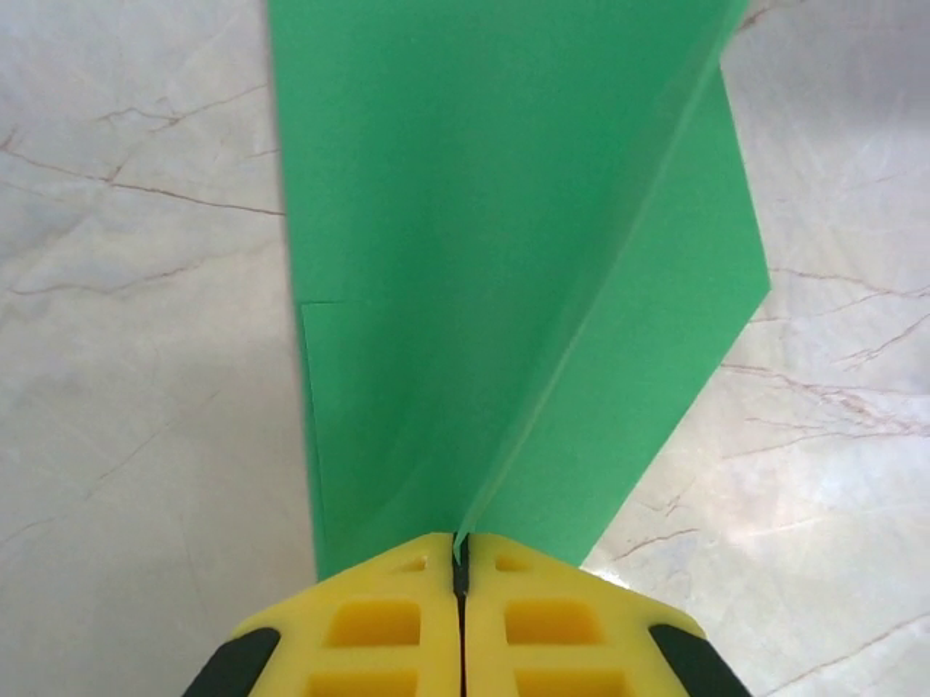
Operator: Does aligning the hand with the green paper sheet at 528,269 involve moving right?
Robot: Yes
Operator: how far ahead of the gripper tips is the green paper sheet at 528,269 along its axis
Report lengths in cm. Round it.
Robot: 4 centimeters
